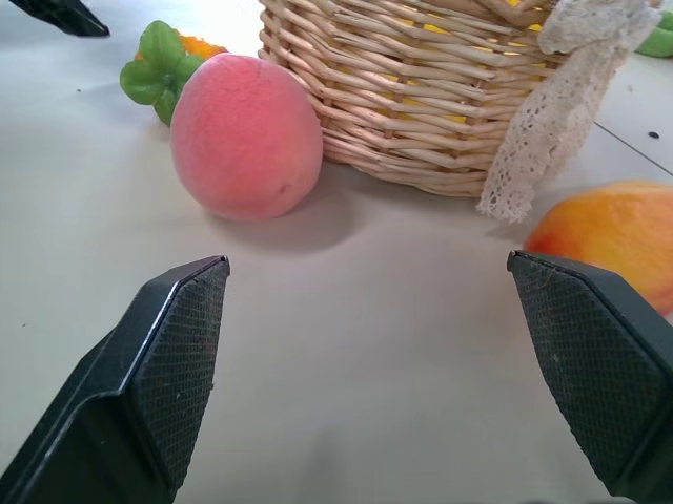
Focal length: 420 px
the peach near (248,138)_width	65 millimetres.
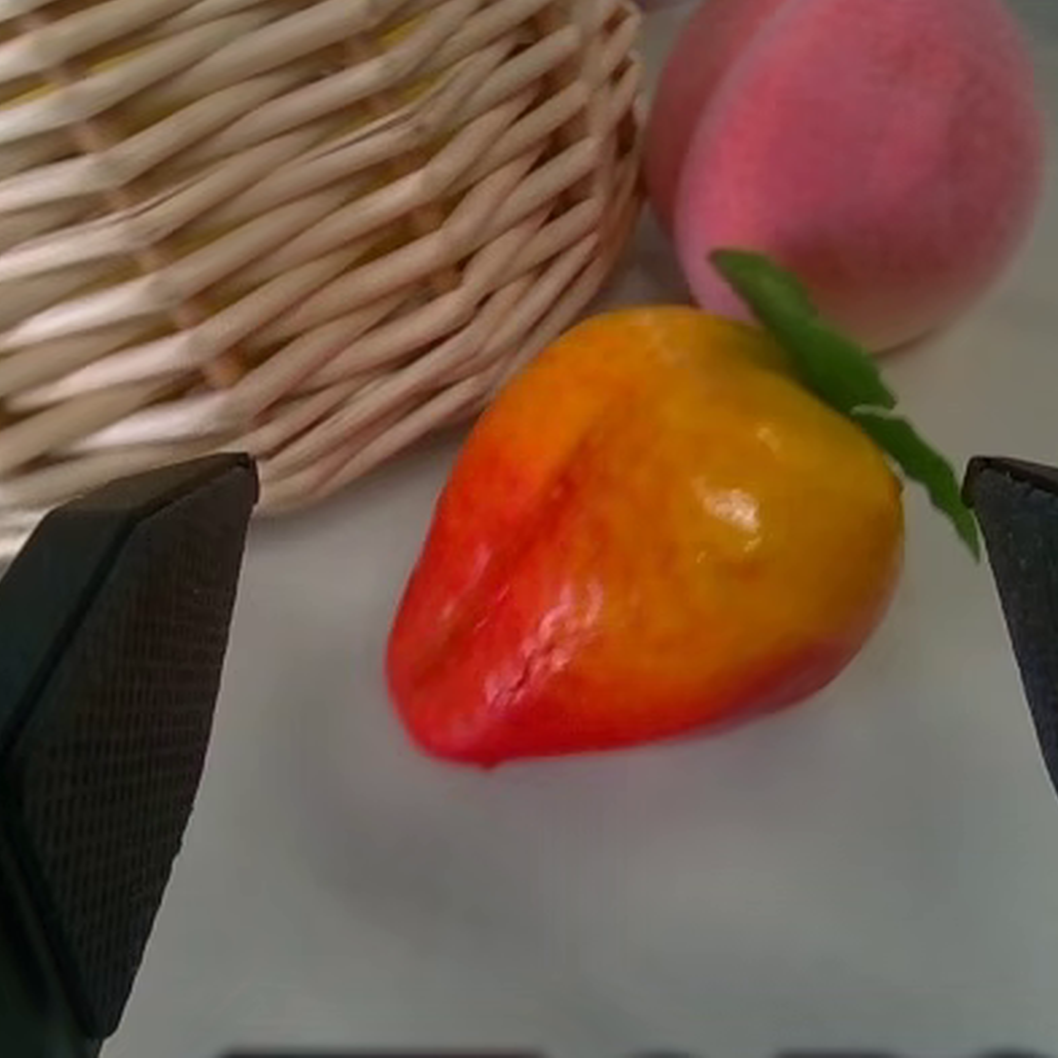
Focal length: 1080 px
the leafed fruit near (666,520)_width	64 millimetres.
